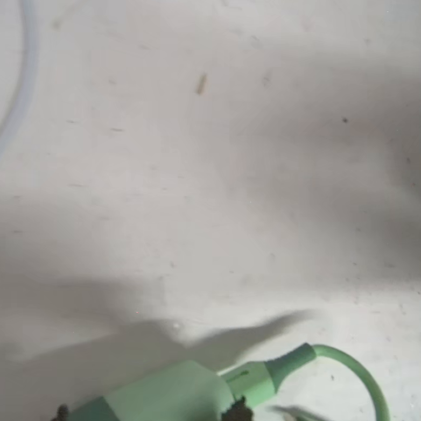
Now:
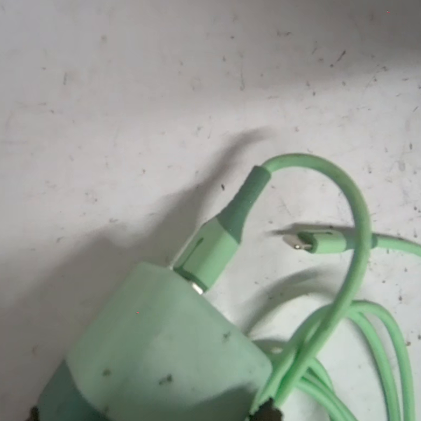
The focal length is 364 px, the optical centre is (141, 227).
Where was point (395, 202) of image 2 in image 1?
out of view
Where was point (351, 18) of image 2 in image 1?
out of view
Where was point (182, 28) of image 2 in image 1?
[324, 254]
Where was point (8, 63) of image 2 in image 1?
[214, 265]
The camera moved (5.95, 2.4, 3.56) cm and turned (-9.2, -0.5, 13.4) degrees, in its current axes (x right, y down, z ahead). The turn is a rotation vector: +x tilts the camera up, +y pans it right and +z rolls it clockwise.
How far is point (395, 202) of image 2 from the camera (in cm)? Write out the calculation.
Same point in image 1: out of view, so can't triangulate
Estimated depth ≈ 13.6 cm
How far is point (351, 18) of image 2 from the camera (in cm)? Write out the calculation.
Same point in image 1: out of view, so can't triangulate
Estimated depth ≈ 12.6 cm
